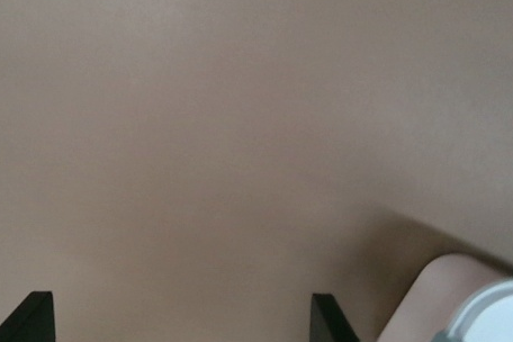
Prompt: Aligning with the box at [510, 326]. Lateral correction? Vertical correction? Give it in cm. No need to be exact. Format: JSON Count right and up as positive.
Response: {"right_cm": 30, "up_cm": -13}

Prompt: How far ahead along the tool axis is the box at [510, 326] from the TCP? Give it in cm. No need to be exact. Format: JSON
Response: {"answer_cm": 25}

